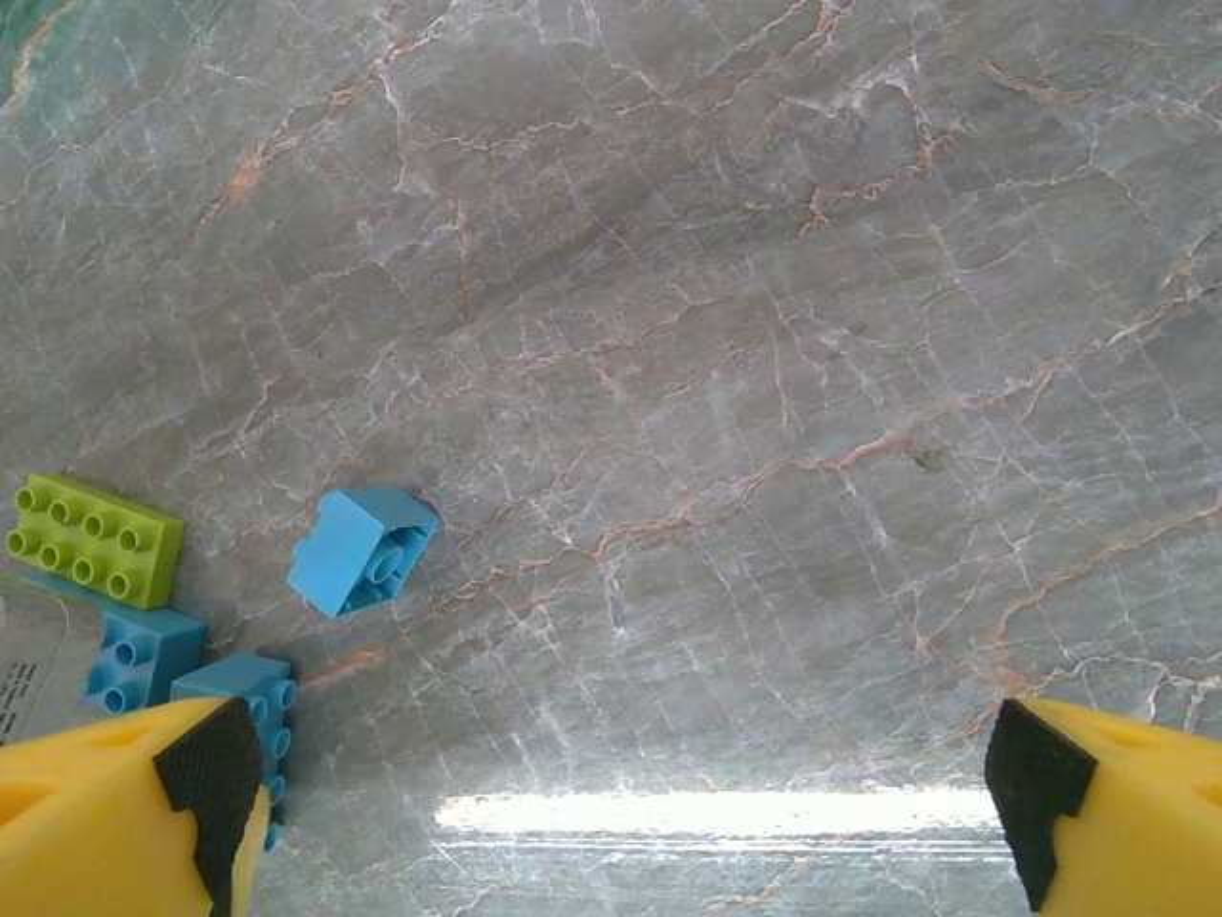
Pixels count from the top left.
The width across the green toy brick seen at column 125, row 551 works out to 3.3cm.
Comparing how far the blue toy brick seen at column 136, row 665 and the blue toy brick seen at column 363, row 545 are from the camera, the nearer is the blue toy brick seen at column 363, row 545.
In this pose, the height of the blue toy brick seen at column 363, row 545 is 3.2cm.
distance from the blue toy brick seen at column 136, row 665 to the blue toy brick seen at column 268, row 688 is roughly 4.5cm
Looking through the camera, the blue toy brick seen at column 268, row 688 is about 23.7cm away.
